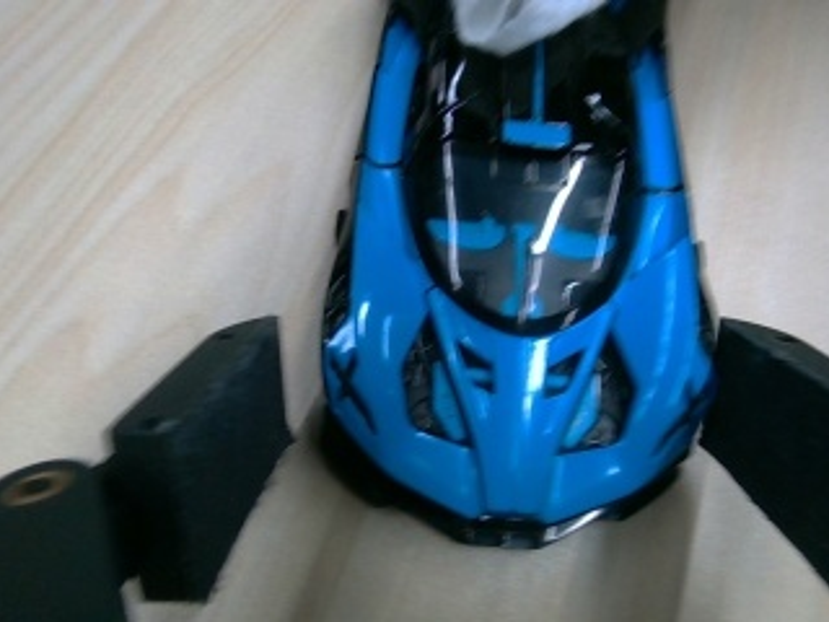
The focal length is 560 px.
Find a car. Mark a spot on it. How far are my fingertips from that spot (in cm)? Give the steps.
Where the fingertips would meet: pixel (493, 348), depth ≈ 11.4 cm
Car: pixel (519, 379), depth ≈ 9.5 cm
Forward = object depth − fingertip depth = 9.5 − 11.4 = -1.9 cm
Right of the fingertips ≈ 0.3 cm
Down from the fingertips ≈ 0.4 cm
Distance = √(forward² + right² + down²) = √((-1.9)² + 0.3² + 0.4²) = 2.0 cm
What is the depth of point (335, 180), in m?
0.13
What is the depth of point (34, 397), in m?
0.11
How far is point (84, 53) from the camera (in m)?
0.14
